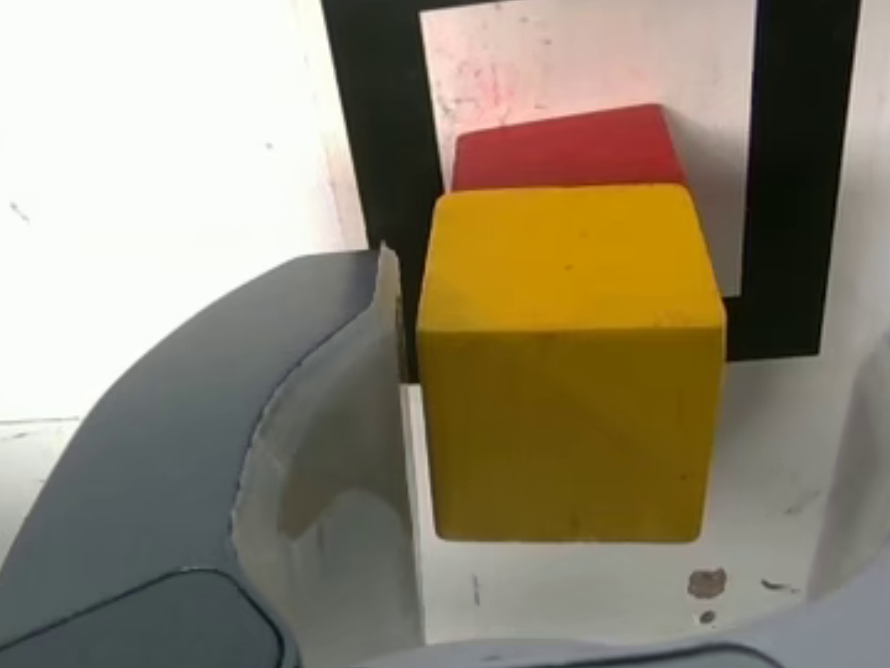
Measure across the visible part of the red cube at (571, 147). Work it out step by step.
Actual size ≈ 4.1 cm
Opposite edges: (454, 151), (674, 144)
Size in the image = √((674 − 454)² + (151 − 144)²) = 220 px
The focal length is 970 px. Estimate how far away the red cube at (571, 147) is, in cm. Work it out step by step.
Distance = focal length × actual size ÷ size in the image = 970 × 4.1 ÷ 220 = 18.1 cm
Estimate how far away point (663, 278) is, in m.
0.128
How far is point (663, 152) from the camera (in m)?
0.170
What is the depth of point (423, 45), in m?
0.185
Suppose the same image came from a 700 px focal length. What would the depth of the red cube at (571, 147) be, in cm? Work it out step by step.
Distance = focal length × actual size ÷ size in the image = 700 × 4.1 ÷ 220 = 13.0 cm
